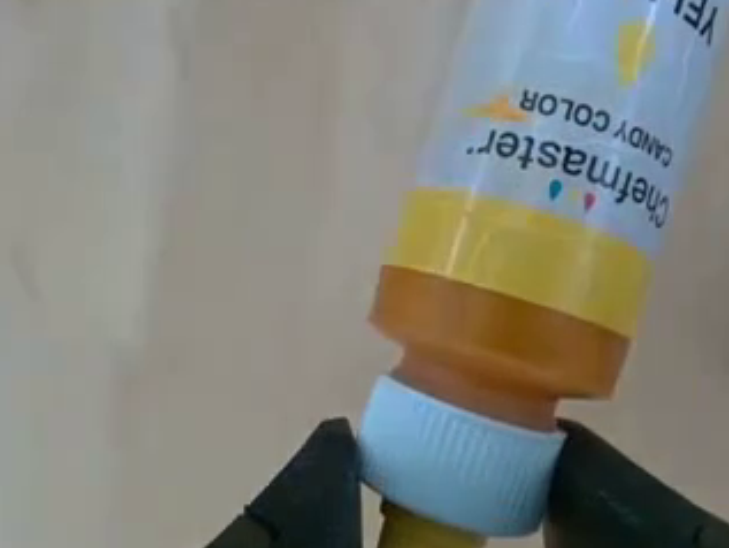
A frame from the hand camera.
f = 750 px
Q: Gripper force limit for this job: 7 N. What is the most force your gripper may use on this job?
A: 7 N
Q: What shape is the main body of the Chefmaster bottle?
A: It is a rounded cylinder.
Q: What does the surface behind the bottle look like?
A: It is a pale beige, slightly blurry surface with faint wood-like streaks.
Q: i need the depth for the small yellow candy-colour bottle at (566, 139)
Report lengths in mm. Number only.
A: 90
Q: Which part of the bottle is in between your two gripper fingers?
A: Cap
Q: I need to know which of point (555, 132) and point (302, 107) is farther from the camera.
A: point (302, 107)
